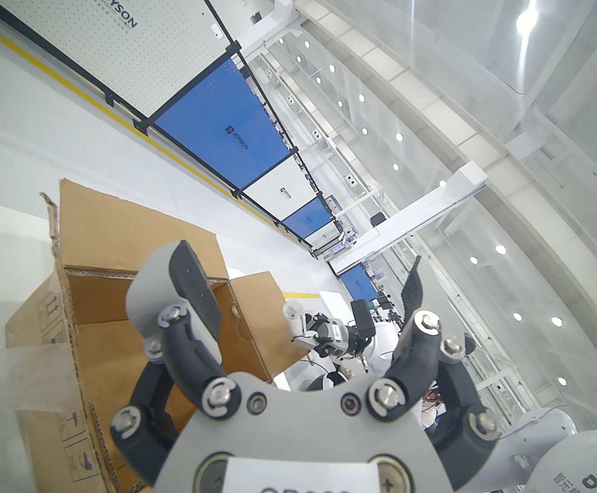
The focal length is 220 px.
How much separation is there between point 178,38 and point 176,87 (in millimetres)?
372

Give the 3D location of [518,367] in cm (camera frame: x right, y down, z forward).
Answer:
(561.4, 318.7, 538.9)

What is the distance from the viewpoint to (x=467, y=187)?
4.460 meters

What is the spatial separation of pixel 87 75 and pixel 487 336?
8.804 m

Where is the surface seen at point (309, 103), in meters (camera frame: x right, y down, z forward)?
(0.139, -4.446, 6.789)

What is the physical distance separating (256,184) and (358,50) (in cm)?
476.9

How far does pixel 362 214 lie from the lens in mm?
6917

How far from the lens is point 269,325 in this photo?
50.3cm

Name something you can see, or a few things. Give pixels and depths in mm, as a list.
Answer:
- bottle [294,312]: 419 mm
- box [122,262]: 290 mm

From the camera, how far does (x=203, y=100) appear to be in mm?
2069

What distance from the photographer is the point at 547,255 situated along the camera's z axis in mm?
4112

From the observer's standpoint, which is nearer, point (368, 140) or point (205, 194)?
point (205, 194)

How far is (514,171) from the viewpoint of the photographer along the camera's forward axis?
4202mm

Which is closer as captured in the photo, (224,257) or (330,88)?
(224,257)

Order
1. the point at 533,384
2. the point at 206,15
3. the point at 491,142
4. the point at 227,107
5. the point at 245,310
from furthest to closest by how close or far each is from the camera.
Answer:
1. the point at 533,384
2. the point at 491,142
3. the point at 227,107
4. the point at 206,15
5. the point at 245,310

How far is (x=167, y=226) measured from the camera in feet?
1.298

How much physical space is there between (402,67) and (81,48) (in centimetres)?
593.8

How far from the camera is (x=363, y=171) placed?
7077 millimetres
